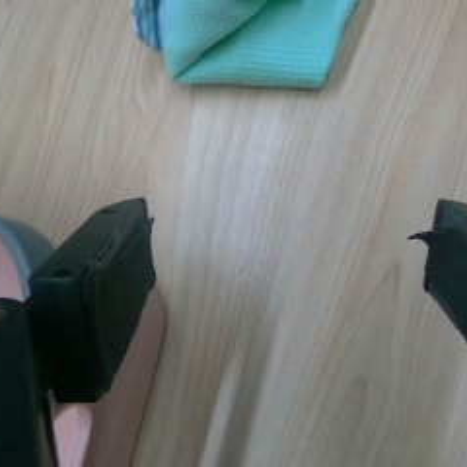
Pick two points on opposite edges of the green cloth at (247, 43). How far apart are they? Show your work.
Actual size ≈ 8.2 cm
Opposite edges: (162, 43), (337, 43)
Apparent size = 337 − 162 = 175 px
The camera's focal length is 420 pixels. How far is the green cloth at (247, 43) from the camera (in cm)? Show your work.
Distance from the camera = focal length × actual size / apparent size = 420 × 8.2 / 175 = 19.7 cm
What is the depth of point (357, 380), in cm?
17.5
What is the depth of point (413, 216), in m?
0.178
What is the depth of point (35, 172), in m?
0.254
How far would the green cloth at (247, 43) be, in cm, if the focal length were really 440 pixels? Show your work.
Distance from the camera = focal length × actual size / apparent size = 440 × 8.2 / 175 = 20.6 cm
